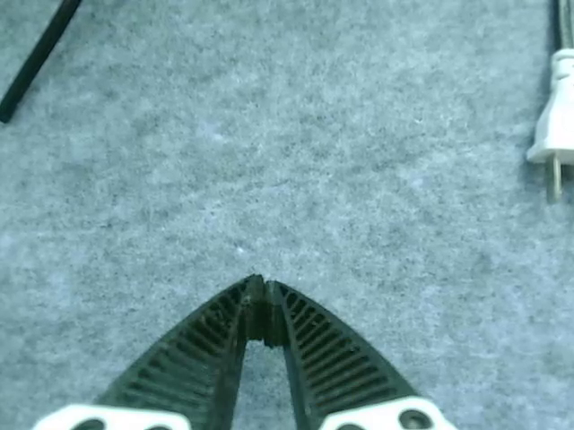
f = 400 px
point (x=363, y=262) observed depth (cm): 13.4
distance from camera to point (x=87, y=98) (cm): 15.3
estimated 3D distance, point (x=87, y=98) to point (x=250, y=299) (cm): 10.4
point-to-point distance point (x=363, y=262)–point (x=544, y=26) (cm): 10.7
